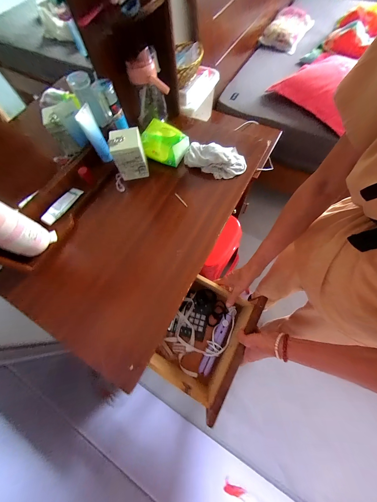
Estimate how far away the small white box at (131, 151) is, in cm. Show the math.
Endpoints: (121, 129), (135, 180)
Actual size ≈ 15.8 cm
Apparent size = √((135 − 121)² + (180 − 129)²) = 53 px
Focal length ≈ 180 px
Distance from the camera = focal length × actual size ÷ apparent size = 180 × 15.8 ÷ 53 = 53.7 cm
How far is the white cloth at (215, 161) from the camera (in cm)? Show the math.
Endpoints: (185, 154), (246, 169)
Actual size ≈ 19.7 cm
Apparent size = √((246 − 185)² + (169 − 154)²) = 63 px
Distance from the camera = focal length × actual size ÷ apparent size = 180 × 19.7 ÷ 63 = 56.3 cm
